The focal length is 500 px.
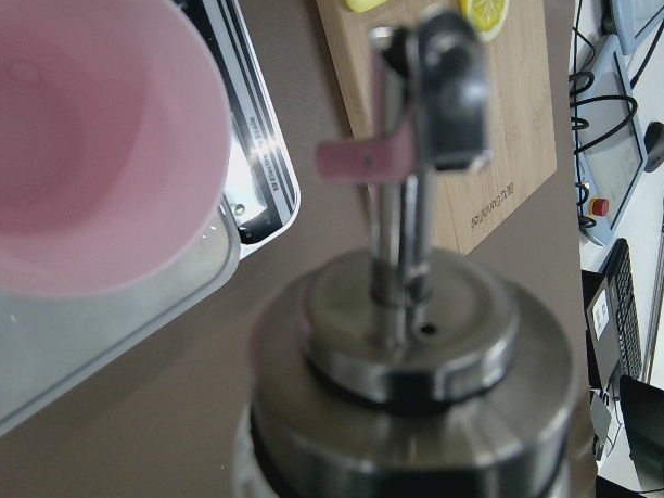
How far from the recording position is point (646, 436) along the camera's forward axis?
789mm

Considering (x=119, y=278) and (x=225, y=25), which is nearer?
(x=119, y=278)

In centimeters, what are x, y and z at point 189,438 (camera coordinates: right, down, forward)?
(-8.2, 10.9, 29.0)

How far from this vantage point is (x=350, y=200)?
0.34 m

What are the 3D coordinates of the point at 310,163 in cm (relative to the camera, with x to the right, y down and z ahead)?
(-1.3, -5.4, 31.3)

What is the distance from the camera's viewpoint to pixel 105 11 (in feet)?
0.40

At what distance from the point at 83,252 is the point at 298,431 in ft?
0.26

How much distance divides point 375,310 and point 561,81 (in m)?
0.47

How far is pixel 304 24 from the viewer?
11.40 inches

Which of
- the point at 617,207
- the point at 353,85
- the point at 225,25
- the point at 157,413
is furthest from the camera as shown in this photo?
the point at 617,207

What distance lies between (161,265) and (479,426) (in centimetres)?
8.6

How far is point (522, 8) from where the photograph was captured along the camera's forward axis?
0.41 metres

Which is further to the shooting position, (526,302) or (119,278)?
(526,302)

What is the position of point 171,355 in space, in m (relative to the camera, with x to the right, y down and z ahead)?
(-0.087, 0.058, 0.273)

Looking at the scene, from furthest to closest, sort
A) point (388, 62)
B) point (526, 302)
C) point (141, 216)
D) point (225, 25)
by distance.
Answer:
1. point (225, 25)
2. point (526, 302)
3. point (141, 216)
4. point (388, 62)

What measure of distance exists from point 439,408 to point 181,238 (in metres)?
0.08

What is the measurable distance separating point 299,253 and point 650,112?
0.98 metres

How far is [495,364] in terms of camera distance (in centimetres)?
12.2

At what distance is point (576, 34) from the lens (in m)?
0.70

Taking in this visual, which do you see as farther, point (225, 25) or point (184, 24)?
point (225, 25)

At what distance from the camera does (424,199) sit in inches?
4.52

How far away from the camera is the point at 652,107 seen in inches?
39.05

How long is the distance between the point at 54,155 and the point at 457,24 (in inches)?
5.75
